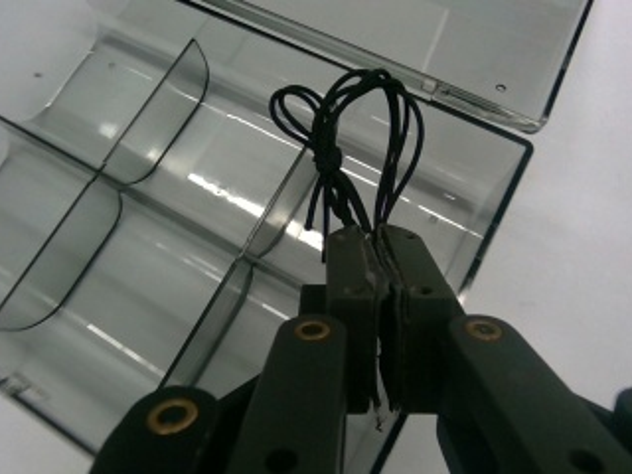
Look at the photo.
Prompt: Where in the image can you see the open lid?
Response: (429, 48)

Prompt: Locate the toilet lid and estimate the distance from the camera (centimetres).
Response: I can't find the toilet lid in this picture.

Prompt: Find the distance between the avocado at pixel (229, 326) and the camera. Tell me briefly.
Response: I can't see the avocado here.

